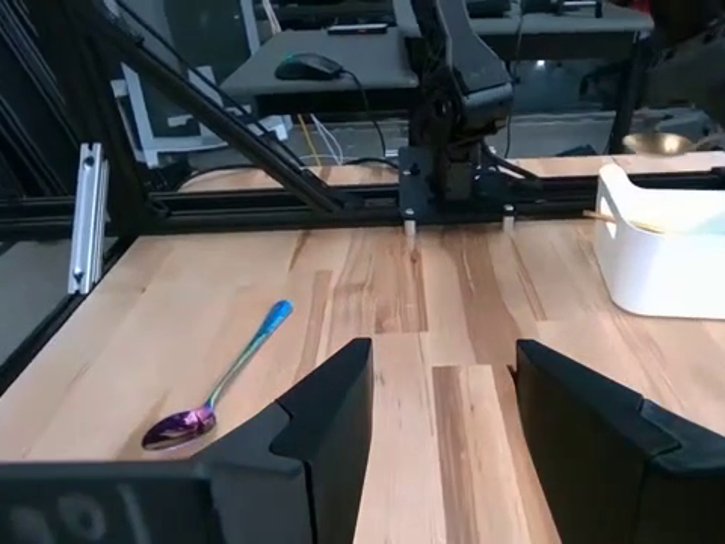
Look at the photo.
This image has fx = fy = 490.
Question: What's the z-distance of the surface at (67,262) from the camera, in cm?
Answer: 53.7

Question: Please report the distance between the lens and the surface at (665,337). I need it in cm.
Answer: 36.4

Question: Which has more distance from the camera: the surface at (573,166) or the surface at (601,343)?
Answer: surface at (573,166)

